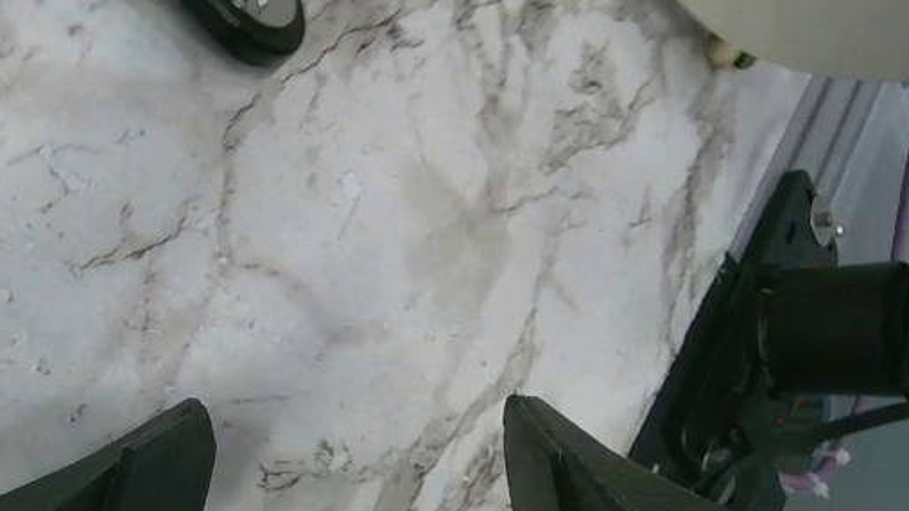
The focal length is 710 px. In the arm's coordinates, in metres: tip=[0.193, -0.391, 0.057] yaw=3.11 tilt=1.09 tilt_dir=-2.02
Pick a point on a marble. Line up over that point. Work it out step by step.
Marble: pixel (83, 221)
Spot straight below the gripper: (256, 406)
Offset right in the image: about -0.044 m
Offset up in the image: about 0.044 m
Image right, in the arm's axes = (cos(yaw), sin(yaw)) = (cos(3.11), sin(3.11)) = (-1.000, 0.032)
Image up, in the arm's axes = (-sin(yaw), cos(yaw)) = (-0.032, -1.000)
Move = offset right * image right + offset up * image up = -0.044 * (-1.000, 0.032) + 0.044 * (-0.032, -1.000) = (0.043, -0.045) m
New position = tip + move = (0.193, -0.391) + (0.043, -0.045) = (0.236, -0.436) m
Length of the move = sqrt(0.043^2 + (-0.045)^2) = 0.062 m
Lined up before moving (within 0.02 m)? 0.062 >= 0.02, so no
